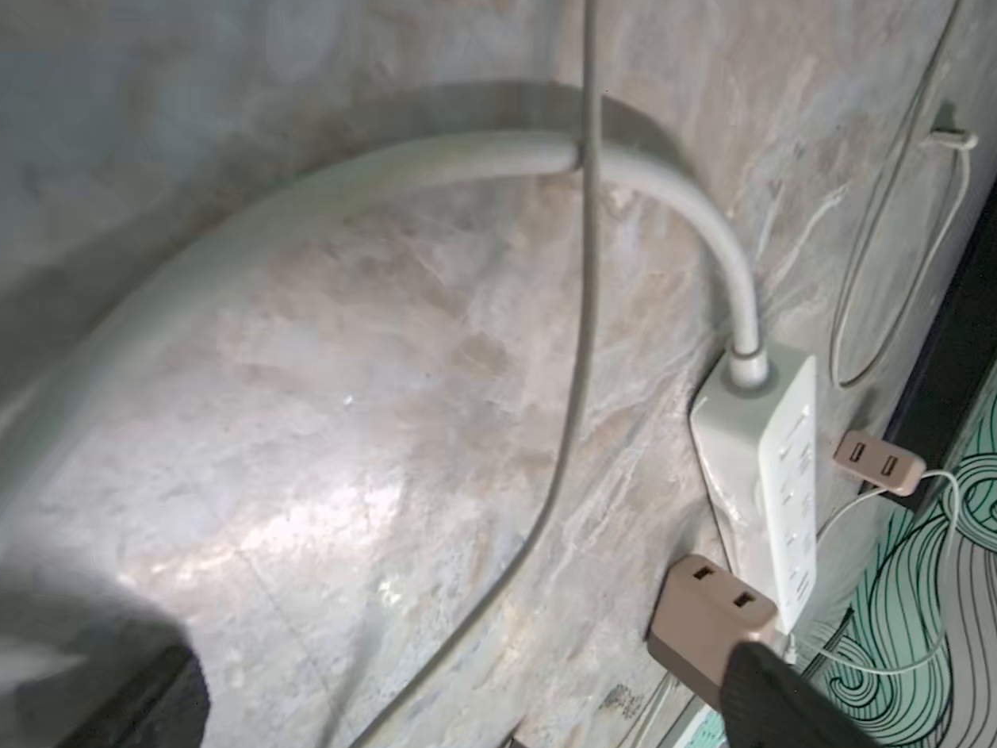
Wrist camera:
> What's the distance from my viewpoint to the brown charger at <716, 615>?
21.9 centimeters
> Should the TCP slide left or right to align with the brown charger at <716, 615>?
right
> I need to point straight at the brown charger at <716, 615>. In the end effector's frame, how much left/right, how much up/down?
10.5 centimeters right, 9.6 centimeters down
